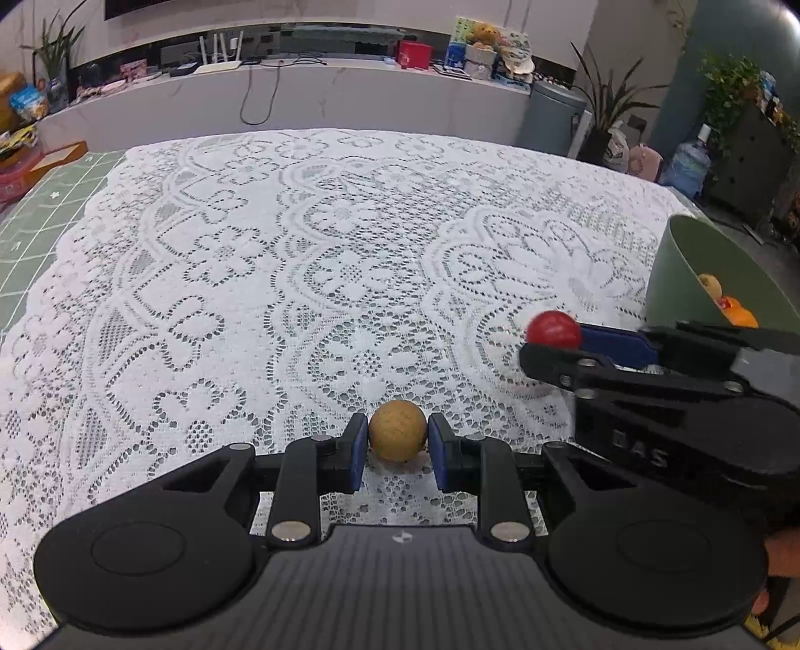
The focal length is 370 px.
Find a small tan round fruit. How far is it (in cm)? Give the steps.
Location: (398, 436)
Edge pixels: (398, 399), (398, 464)
Apparent size = 464 - 399 = 65 px
Physical size: about 2.7 cm
Depth = focal length * physical size / apparent size = 370 * 2.7 / 65 = 15.4 cm
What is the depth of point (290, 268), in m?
0.244
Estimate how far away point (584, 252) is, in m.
0.321
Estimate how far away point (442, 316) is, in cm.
23.4
